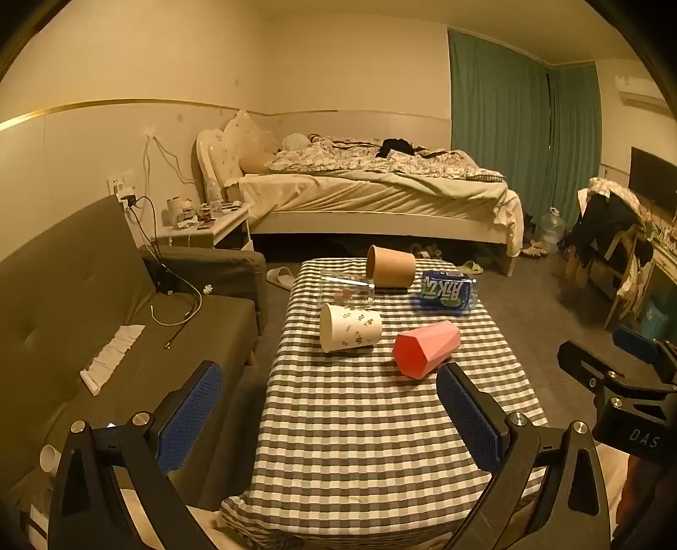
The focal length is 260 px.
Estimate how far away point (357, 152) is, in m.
1.92
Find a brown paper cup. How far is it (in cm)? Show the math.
Location: (391, 268)
Edge pixels: (386, 287), (394, 250)
Size in pixels = sqrt((394 - 386)**2 + (287 - 250)**2) = 38 px
Real size ~ 7.5 cm
Depth = focal length * real size / size in pixels = 260 * 7.5 / 38 = 51.3 cm
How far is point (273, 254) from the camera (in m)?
1.79
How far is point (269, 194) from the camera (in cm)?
148.6
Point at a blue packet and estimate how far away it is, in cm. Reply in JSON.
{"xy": [452, 291], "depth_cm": 44.1}
